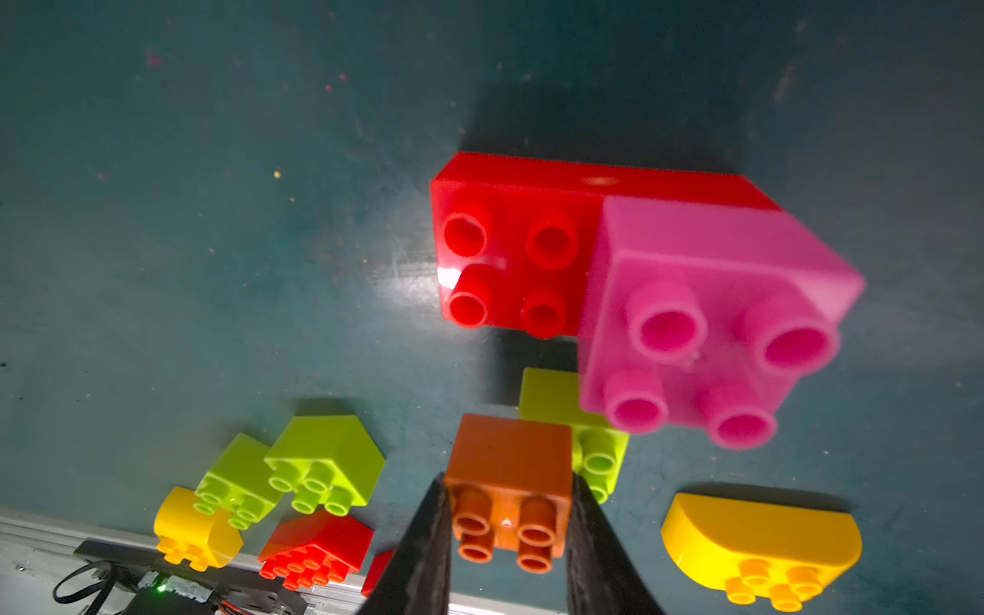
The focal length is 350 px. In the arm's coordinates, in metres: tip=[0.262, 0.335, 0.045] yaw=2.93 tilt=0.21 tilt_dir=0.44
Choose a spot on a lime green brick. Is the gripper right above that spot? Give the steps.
Lime green brick: at (549, 396)
Where the gripper would land: (498, 499)
Gap right in the image ≈ 0.012 m
Gap up in the image ≈ 0.017 m
Image right, in the arm's axes = (cos(yaw), sin(yaw)) = (cos(2.93), sin(2.93)) = (-0.978, 0.210)
Image up, in the arm's axes = (-sin(yaw), cos(yaw)) = (-0.210, -0.978)
Move = gap right * image right + gap up * image up = 0.012 * (-0.978, 0.210) + 0.017 * (-0.210, -0.978) = (-0.015, -0.014) m
Target = tip + move = (0.262, 0.335) + (-0.015, -0.014) = (0.247, 0.321) m
Distance to move = sqrt((-0.015)^2 + (-0.014)^2) = 0.021 m
Lined up (within 0.02 m)? 0.021 >= 0.02, so no
